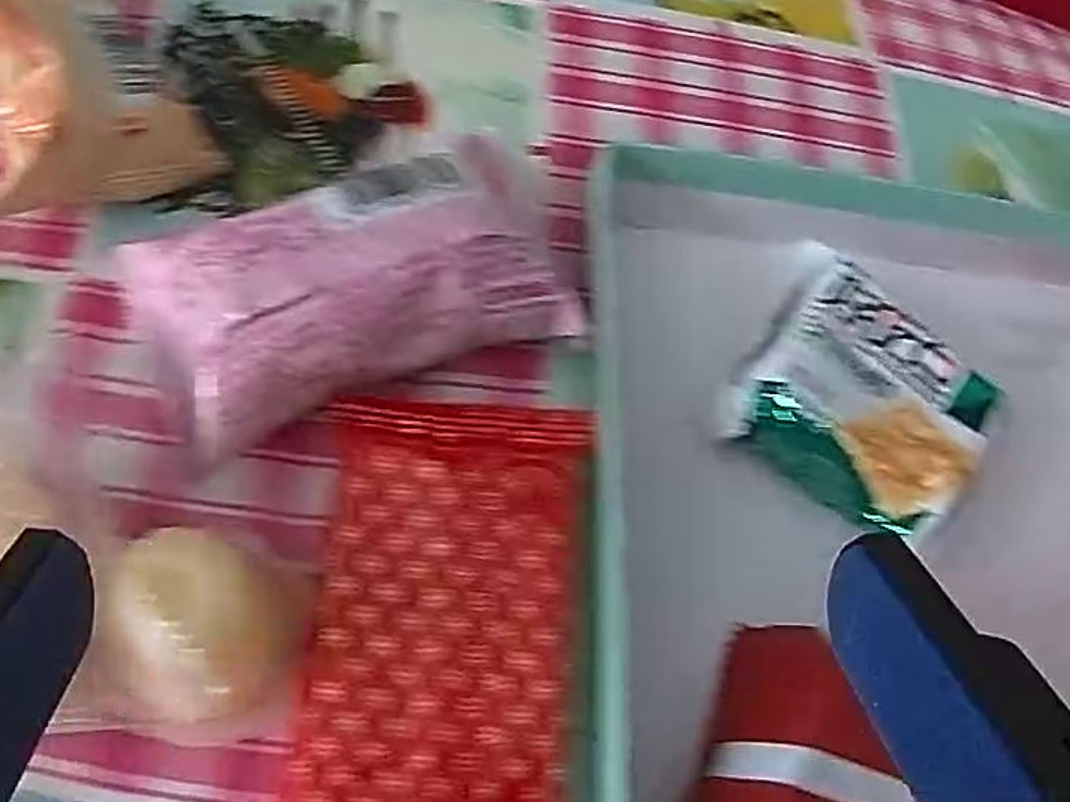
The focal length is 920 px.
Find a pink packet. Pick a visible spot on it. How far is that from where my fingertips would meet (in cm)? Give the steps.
Where the fingertips would meet: at (453, 523), depth ≈ 13.1 cm
Pink packet: at (412, 263), depth ≈ 19.9 cm
Forward = object depth − fingertip depth = 19.9 − 13.1 = 6.8 cm
Right of the fingertips ≈ -0.9 cm
Down from the fingertips ≈ -3.9 cm
Distance = √(forward² + right² + down²) = √(6.8² + (-0.9)² + (-3.9)²) = 7.9 cm
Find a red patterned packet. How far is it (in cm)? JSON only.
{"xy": [429, 730], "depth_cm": 16.5}
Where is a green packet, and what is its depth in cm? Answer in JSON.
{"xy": [853, 405], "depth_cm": 19.8}
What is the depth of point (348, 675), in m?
0.170
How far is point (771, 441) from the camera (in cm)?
20.5
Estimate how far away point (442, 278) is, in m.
0.200
